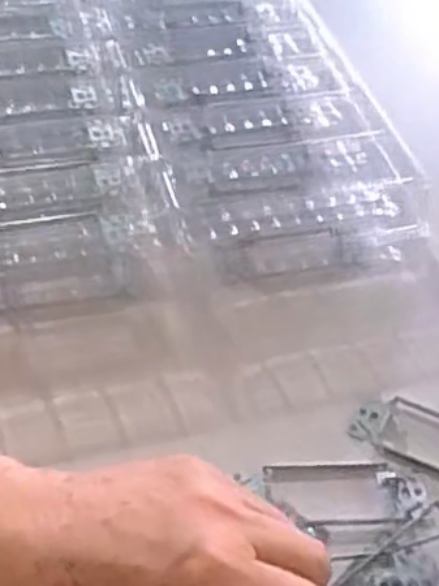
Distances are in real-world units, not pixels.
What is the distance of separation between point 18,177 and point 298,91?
228 mm

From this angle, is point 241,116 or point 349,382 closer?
point 349,382

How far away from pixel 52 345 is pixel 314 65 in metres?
0.323

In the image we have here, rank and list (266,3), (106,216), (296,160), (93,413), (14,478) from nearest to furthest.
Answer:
(14,478), (93,413), (106,216), (296,160), (266,3)

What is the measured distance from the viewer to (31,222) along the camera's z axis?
49.0 centimetres

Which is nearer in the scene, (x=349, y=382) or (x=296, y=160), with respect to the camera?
(x=349, y=382)

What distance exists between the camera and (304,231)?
512 millimetres

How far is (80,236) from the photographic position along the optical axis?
48.9 cm

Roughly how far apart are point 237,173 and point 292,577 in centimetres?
32.4

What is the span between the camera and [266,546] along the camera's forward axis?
0.880 ft

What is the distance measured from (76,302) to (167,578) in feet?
0.910

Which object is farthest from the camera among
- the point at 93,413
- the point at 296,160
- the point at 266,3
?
the point at 266,3

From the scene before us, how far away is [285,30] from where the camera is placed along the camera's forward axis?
0.673m

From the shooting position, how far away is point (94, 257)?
19.32 inches

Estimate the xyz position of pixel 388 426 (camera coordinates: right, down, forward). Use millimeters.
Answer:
(99, 78, 444)

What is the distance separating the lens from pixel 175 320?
0.500m

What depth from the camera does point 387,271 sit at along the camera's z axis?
1.736 ft

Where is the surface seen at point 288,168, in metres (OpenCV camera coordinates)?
(0.049, -0.087, 0.546)

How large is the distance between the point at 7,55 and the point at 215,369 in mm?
317

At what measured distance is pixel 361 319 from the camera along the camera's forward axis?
0.499 meters

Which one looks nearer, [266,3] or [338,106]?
[338,106]

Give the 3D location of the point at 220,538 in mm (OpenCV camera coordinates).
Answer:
(0, 83, 258)

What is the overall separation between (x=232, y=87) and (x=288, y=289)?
0.609ft
